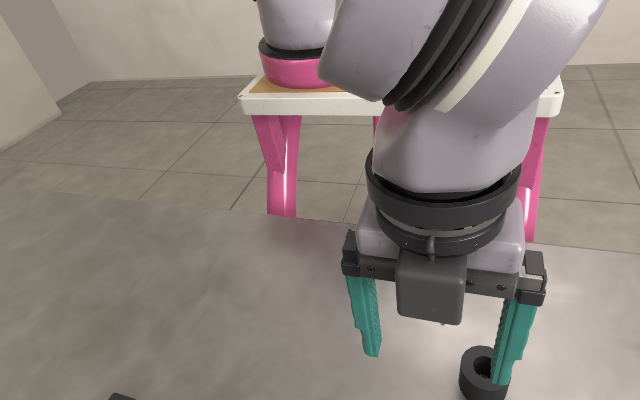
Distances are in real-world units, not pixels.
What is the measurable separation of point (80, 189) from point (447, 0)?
272.5 cm

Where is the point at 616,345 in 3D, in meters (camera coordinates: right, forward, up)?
(0.257, 0.340, -0.126)

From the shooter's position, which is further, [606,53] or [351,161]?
[606,53]

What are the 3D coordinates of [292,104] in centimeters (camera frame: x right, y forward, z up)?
(-3.5, 49.3, 12.0)

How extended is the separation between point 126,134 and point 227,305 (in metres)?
2.859

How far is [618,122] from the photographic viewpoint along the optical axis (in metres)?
2.040

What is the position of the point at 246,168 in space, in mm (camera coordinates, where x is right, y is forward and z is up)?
(-425, 2270, 182)

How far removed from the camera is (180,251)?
20.64 inches

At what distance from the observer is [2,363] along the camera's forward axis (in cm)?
42.9

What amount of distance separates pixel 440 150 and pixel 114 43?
4.344 metres

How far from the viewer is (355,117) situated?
2.540 metres

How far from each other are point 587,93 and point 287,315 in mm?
2599

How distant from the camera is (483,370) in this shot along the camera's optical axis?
33.5cm

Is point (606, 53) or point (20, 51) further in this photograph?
point (20, 51)

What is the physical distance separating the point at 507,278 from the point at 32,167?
3292 millimetres

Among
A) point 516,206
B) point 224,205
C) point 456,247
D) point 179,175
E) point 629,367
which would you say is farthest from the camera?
point 179,175

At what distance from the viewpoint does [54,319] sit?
0.466 m

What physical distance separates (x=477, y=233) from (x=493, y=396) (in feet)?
0.660

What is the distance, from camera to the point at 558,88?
0.400 metres

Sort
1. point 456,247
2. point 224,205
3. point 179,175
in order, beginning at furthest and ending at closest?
point 179,175
point 224,205
point 456,247

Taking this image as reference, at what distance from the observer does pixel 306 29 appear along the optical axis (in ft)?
1.509

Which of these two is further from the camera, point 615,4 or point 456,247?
point 615,4

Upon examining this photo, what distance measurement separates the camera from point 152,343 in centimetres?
41.8
